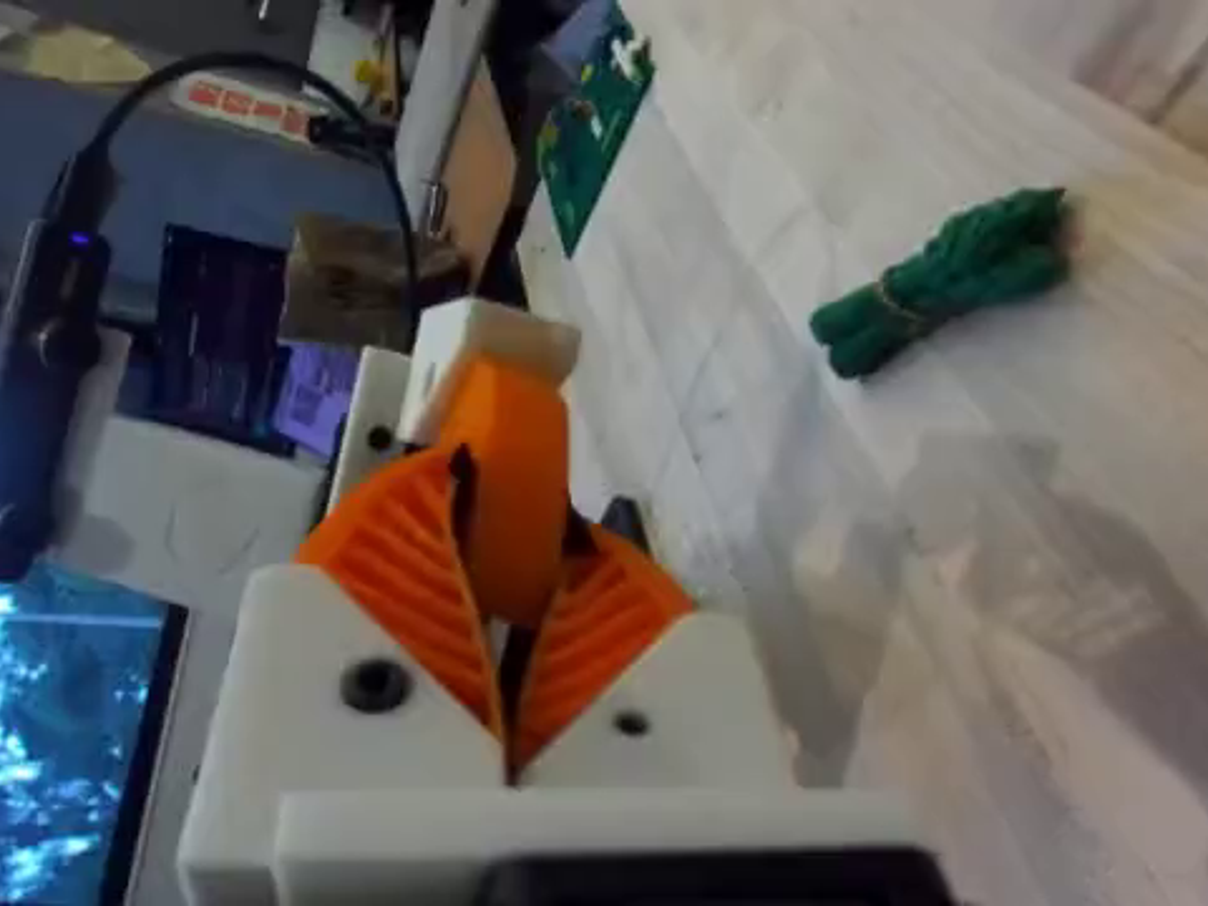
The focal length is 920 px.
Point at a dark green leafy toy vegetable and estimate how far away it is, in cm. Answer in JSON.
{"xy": [947, 278], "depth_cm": 29.6}
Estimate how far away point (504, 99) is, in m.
1.557
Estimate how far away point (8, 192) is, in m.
2.981
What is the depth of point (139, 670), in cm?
317.6
